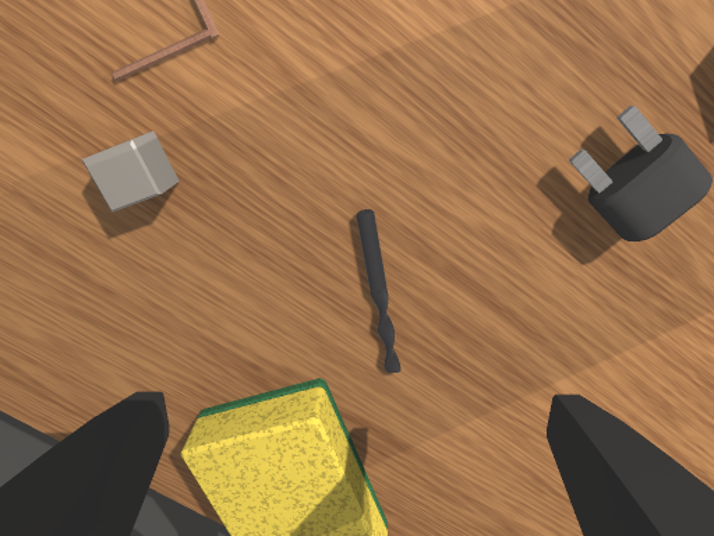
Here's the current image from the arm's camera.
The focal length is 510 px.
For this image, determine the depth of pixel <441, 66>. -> 7.7 inches
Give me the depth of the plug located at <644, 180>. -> 7.3 inches
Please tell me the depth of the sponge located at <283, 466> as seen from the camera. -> 9.3 inches
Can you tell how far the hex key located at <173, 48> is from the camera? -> 7.5 inches
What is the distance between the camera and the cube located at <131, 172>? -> 7.6 inches
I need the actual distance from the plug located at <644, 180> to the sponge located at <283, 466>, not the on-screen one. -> 7.6 inches
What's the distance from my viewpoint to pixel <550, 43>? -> 7.5 inches
